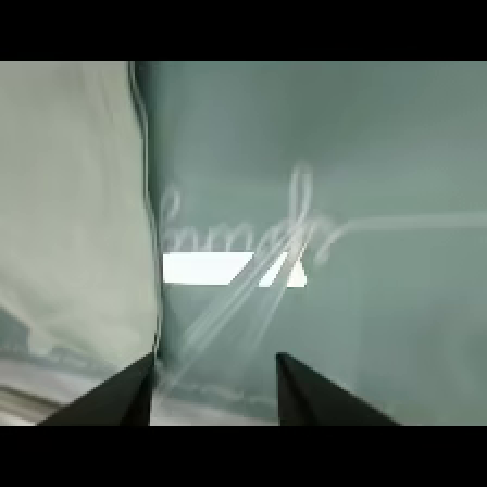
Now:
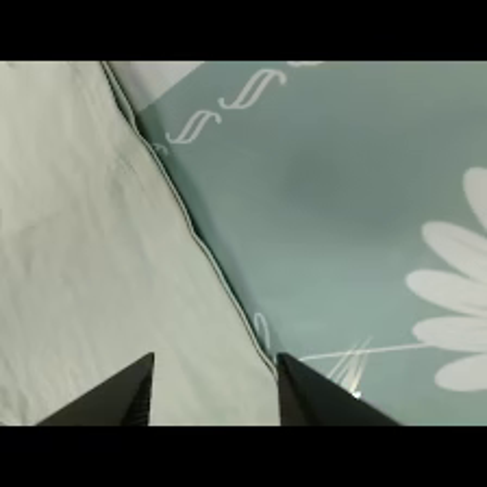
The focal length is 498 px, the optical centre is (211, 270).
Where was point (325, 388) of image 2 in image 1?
on the gripper
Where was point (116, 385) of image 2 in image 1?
on the gripper
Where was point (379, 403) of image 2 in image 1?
[423, 293]
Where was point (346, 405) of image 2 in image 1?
on the gripper
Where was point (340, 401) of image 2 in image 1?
on the gripper
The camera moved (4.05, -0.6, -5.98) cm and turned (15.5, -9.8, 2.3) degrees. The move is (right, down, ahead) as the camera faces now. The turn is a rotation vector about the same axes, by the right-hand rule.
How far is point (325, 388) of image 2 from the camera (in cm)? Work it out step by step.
Match in image 1: it moves with the camera, so can't triangulate
Estimated depth ≈ 15.9 cm
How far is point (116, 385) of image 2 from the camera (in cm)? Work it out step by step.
Match in image 1: it moves with the camera, so can't triangulate
Estimated depth ≈ 15.7 cm
